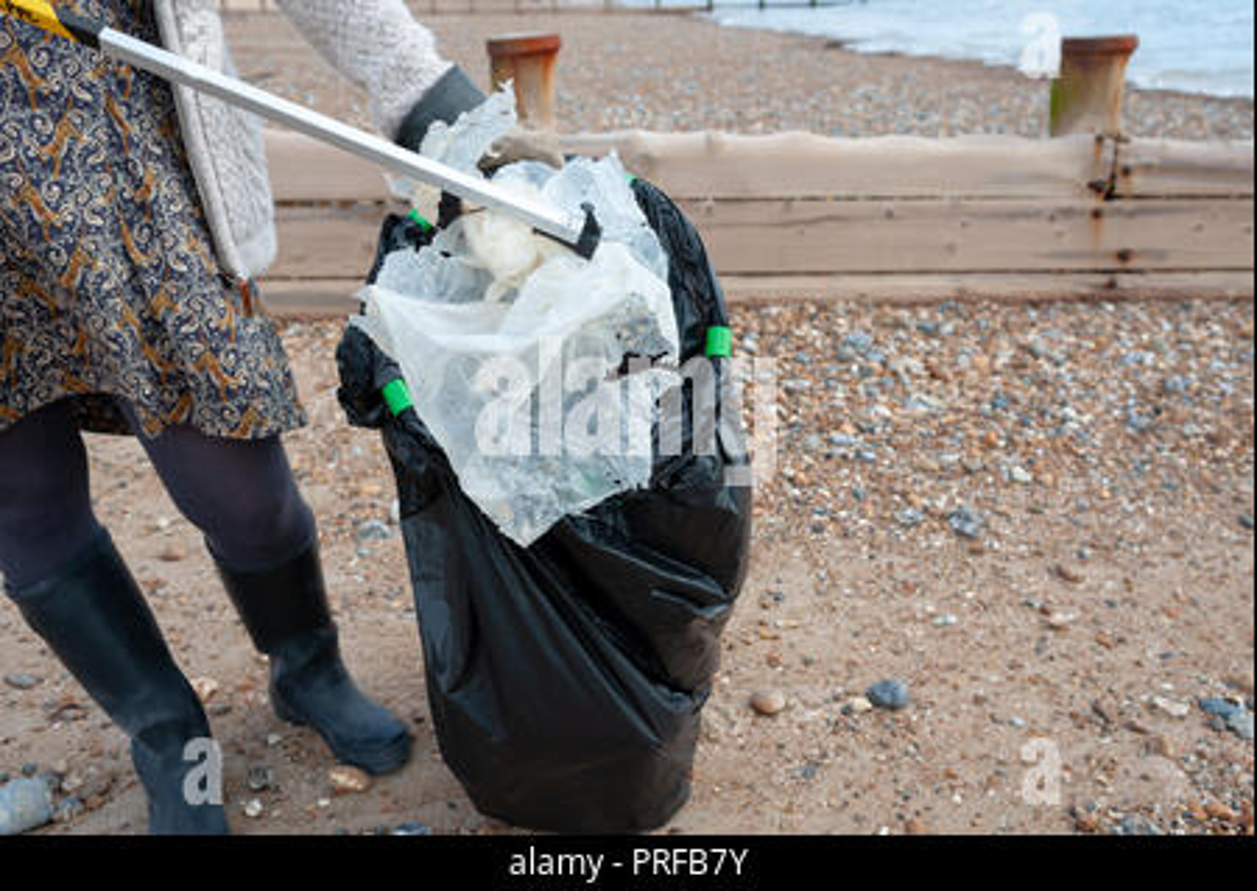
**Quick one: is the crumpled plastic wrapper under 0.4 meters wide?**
Yes.

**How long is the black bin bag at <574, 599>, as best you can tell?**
0.72 meters.

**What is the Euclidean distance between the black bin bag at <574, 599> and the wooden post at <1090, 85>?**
2.13 meters.

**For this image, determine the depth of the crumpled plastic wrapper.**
1.59 meters.

